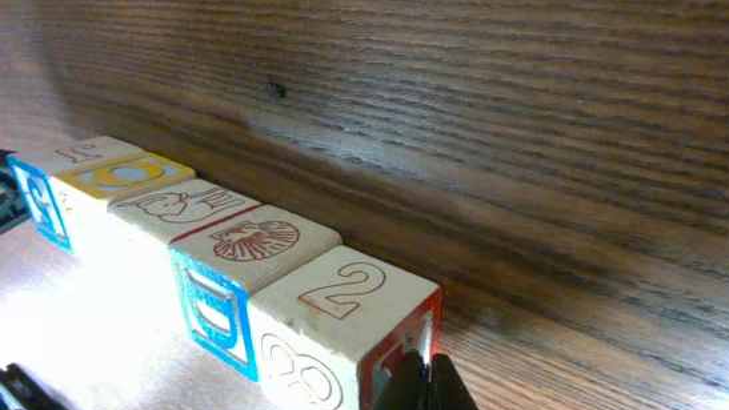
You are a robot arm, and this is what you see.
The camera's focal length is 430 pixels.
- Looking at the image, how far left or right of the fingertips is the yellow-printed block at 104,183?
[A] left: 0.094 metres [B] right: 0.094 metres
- A
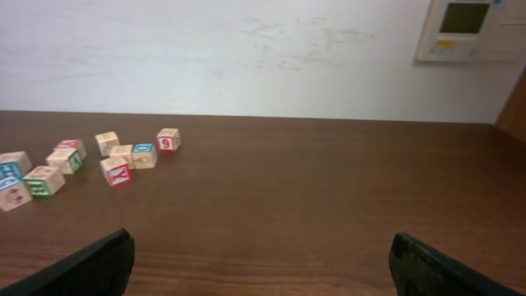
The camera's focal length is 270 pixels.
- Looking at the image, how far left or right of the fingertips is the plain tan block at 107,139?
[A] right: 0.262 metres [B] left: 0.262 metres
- B
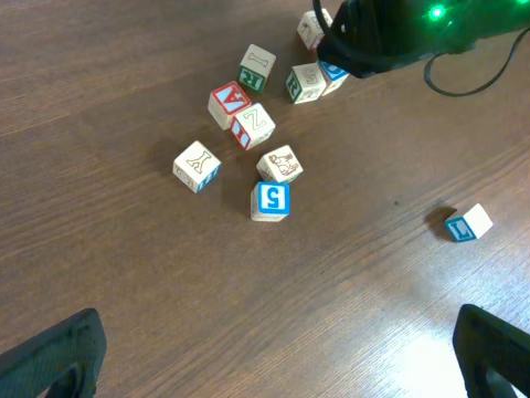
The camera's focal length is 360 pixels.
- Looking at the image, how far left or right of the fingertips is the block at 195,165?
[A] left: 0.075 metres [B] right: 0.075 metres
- A
